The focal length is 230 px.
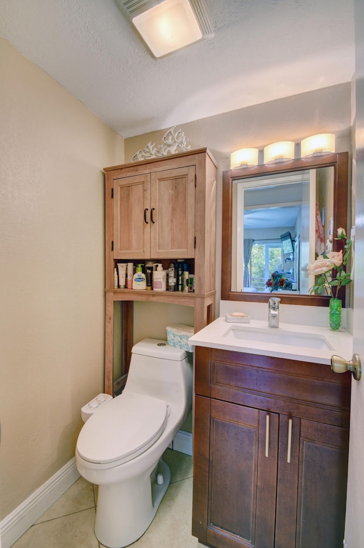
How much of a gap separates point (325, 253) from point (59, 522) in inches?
79.7

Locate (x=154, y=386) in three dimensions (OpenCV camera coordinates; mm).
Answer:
(-178, 726, 1518)

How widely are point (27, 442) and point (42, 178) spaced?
54.4 inches

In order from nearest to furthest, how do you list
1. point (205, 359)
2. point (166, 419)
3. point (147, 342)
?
point (205, 359), point (166, 419), point (147, 342)

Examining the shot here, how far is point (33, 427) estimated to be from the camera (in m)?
1.23

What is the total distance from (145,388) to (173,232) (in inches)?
40.7

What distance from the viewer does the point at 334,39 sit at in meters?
1.07

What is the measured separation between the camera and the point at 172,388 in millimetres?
1476

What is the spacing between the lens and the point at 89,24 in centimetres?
102

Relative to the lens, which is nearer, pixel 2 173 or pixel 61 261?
pixel 2 173

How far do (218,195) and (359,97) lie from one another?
3.25ft

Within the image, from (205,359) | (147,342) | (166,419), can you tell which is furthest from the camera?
(147,342)

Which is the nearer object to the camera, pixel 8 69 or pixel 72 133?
pixel 8 69

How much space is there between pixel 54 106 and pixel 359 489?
2.03 m

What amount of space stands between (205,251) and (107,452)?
42.8 inches

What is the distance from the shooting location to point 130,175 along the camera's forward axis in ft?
5.28

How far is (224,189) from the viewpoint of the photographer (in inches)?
62.0

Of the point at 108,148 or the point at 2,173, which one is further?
the point at 108,148

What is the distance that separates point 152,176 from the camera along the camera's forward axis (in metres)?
1.54

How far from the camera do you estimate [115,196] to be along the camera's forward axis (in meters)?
1.67

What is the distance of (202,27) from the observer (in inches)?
40.1

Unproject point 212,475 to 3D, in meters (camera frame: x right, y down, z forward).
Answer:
(0.14, 0.90, 1.06)

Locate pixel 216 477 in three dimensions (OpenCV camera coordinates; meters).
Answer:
(0.16, 0.90, 1.05)
